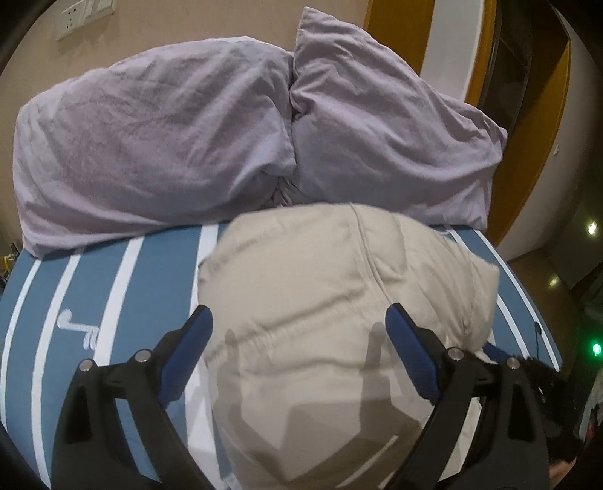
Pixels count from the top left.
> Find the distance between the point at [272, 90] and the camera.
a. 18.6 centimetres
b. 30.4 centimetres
b
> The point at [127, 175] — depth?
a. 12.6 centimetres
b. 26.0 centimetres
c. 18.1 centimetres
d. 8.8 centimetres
b
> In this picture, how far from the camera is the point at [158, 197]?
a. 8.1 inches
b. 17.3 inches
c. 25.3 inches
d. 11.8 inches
d
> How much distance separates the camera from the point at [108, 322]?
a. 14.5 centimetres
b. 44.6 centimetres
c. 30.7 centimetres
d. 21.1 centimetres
d
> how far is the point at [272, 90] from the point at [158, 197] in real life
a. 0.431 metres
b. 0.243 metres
b
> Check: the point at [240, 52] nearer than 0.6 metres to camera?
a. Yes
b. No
a
